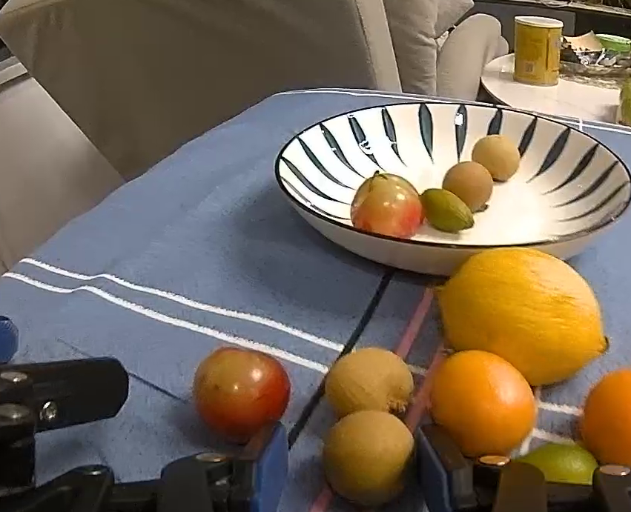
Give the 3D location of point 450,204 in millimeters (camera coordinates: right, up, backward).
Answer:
(64, 25, -256)

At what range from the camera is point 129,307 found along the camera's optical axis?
0.243 meters

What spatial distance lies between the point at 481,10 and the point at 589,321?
2.422 meters

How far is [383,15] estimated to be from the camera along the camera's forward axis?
0.587m

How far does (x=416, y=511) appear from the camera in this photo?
0.479 feet

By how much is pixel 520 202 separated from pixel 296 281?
5.26 inches

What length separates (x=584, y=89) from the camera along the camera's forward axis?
34.80 inches

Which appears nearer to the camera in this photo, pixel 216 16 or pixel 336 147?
pixel 336 147

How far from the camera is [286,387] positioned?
174 millimetres

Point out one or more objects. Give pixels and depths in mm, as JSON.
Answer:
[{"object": "striped white bowl", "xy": [567, 195], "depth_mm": 282}, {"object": "lime", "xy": [559, 462], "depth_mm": 139}, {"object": "red-green fruit", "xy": [386, 205], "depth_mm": 240}, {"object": "red fruit", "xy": [240, 392], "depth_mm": 165}, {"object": "big yellow citrus", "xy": [523, 314], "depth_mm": 165}]

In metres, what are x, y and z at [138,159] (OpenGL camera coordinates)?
(-0.308, 0.170, -0.917)

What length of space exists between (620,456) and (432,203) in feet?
0.500

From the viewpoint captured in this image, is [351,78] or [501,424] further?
[351,78]

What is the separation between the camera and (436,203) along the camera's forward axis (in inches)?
10.20

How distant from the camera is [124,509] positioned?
83 millimetres

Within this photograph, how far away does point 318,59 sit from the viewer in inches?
23.07

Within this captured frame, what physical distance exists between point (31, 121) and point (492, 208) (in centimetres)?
115.2

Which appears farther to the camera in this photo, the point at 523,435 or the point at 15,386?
the point at 523,435
